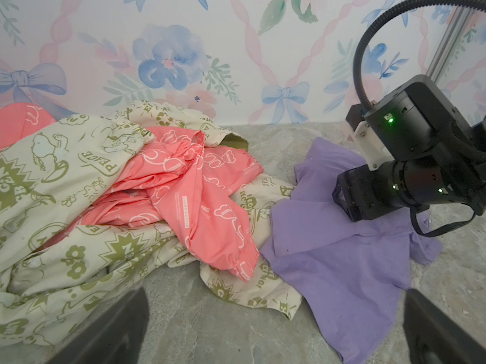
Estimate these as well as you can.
What side-to-side motion aligns the claw with the cloth near column 343, row 261? Measure in cm. No need to be exact.

Looks like 11 cm to the right.

What's the along-axis gap between the gripper tips and the cloth near column 343, row 261? Measure in cm. No need to be exact.

Still 21 cm.

